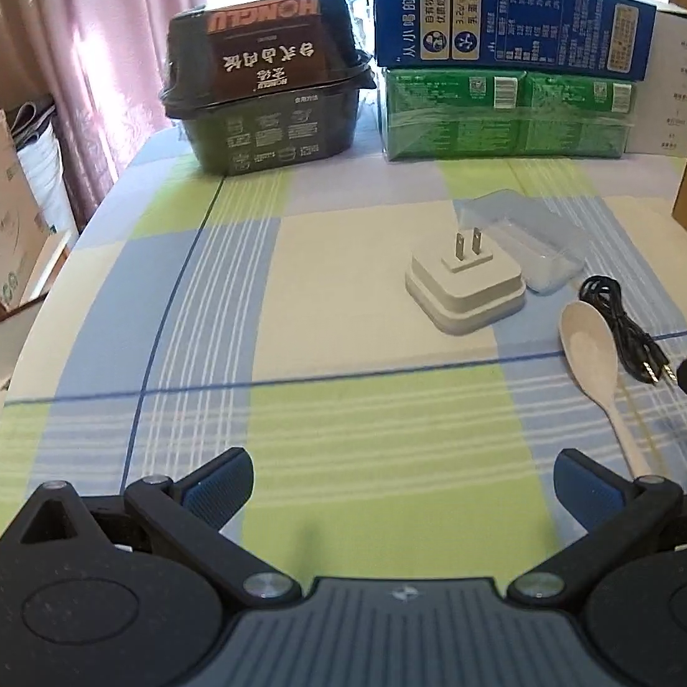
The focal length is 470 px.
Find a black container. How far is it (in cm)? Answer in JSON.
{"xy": [266, 78], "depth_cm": 33.6}
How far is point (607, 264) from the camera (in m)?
0.317
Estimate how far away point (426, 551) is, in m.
0.185
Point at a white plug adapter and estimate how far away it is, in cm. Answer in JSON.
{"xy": [467, 284], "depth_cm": 26.3}
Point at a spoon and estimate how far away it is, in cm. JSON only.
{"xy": [588, 343], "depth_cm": 25.5}
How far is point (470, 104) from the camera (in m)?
0.378
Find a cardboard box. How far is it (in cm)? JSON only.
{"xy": [432, 20], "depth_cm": 32.4}
